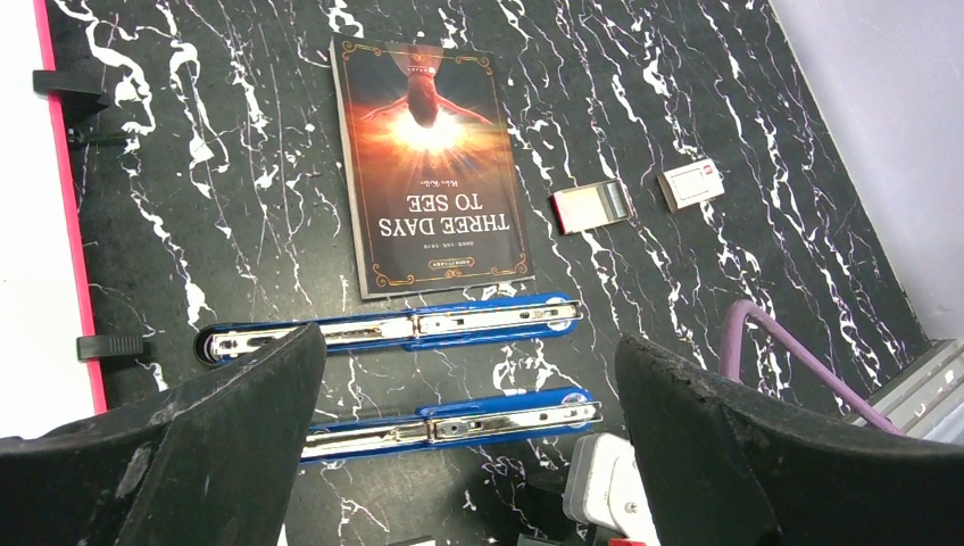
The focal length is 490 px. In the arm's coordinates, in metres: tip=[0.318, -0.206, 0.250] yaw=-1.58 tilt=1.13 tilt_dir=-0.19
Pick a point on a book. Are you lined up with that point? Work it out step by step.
Book: pixel (430, 167)
Where the gripper would land if it went straight down: (355, 366)
Error right in the picture ~ 0.049 m
Error up in the picture ~ 0.158 m
Picture right, in the arm's axes = (cos(yaw), sin(yaw)) = (cos(-1.58), sin(-1.58)) = (-0.009, -1.000)
Picture up, in the arm's axes = (-sin(yaw), cos(yaw)) = (1.000, -0.009)
Move = error right * picture right + error up * picture up = 0.049 * (-0.009, -1.000) + 0.158 * (1.000, -0.009) = (0.158, -0.050) m
Goal = tip + move = (0.318, -0.206) + (0.158, -0.050) = (0.476, -0.256) m
Distance to move = sqrt(0.158**2 + (-0.050)**2) = 0.166 m
Lined up (within 0.02 m)? 0.166 >= 0.02, so no
